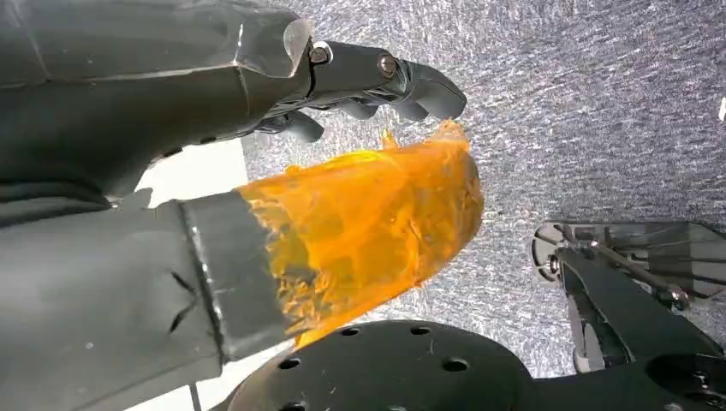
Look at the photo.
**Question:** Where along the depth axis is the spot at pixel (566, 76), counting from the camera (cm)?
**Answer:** 49.2 cm.

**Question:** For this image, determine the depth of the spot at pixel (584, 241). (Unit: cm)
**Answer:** 48.9 cm.

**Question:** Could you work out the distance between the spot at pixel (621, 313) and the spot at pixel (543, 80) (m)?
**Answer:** 0.368 m.

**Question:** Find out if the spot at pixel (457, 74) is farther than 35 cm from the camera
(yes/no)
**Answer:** Yes.

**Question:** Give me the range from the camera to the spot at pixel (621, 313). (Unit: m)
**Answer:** 0.257 m.

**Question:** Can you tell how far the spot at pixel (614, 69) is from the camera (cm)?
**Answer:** 45.1 cm.

